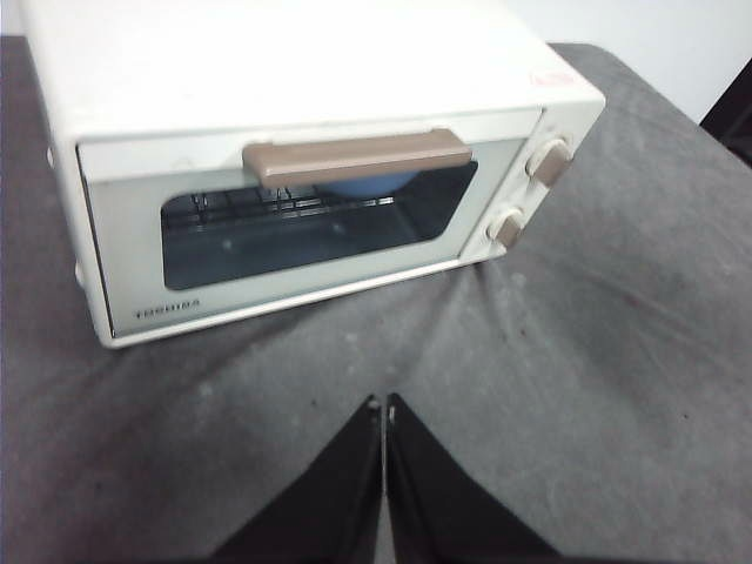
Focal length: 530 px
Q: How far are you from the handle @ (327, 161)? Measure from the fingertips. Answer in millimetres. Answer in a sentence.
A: The Euclidean distance from the gripper fingertips to the handle @ (327, 161) is 183 mm.
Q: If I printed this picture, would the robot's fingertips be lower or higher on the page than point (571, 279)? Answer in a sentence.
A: The robot's fingertips are lower in the picture.
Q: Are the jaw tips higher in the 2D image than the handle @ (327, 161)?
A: No.
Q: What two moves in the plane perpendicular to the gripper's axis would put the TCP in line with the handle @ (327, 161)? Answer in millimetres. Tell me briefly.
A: Go 31 mm to the left and 33 mm up.
